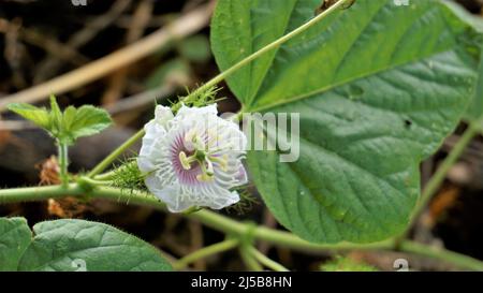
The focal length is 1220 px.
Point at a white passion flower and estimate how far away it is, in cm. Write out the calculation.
Location: (192, 158)
Edges: (147, 123), (238, 196)
Size in pixels = √((238 - 147)² + (196 - 123)²) = 117 px
Physical size ≈ 4.3 cm
Depth = focal length × physical size / size in pixels = 1220 × 4.3 / 117 = 44.8 cm
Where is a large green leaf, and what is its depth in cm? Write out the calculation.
Location: (88, 248)
Edges: (0, 259), (170, 265)
Size in pixels = √((170 - 0)² + (265 - 259)²) = 170 px
Physical size ≈ 6.1 cm
Depth = focal length × physical size / size in pixels = 1220 × 6.1 / 170 = 43.8 cm
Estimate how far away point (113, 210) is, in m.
0.646
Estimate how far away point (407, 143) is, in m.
0.508
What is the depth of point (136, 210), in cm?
65.4
